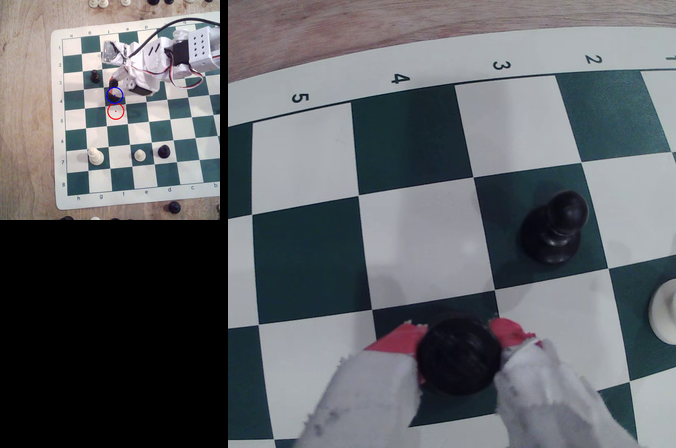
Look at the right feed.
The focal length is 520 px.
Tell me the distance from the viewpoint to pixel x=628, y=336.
14.7 cm

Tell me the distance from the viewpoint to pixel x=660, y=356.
14.5 cm

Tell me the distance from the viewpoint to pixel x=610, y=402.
14.1 cm

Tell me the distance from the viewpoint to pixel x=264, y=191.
16.2 cm

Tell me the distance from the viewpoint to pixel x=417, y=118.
17.1 cm

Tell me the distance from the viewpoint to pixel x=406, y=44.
18.2 cm

